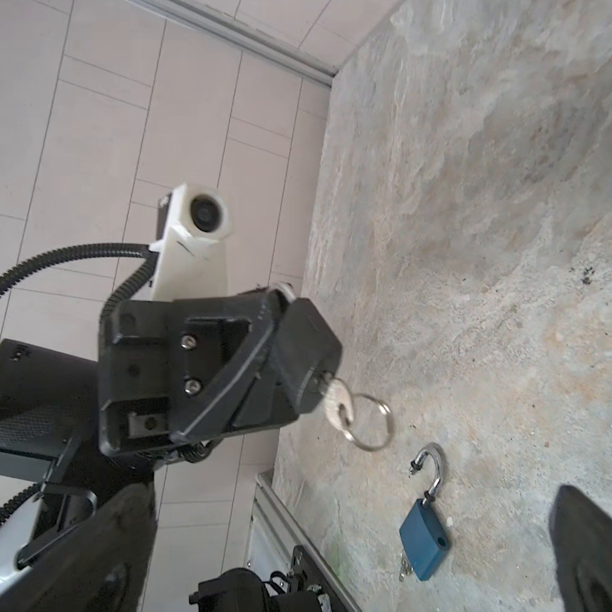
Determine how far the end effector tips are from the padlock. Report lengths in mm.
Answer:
305
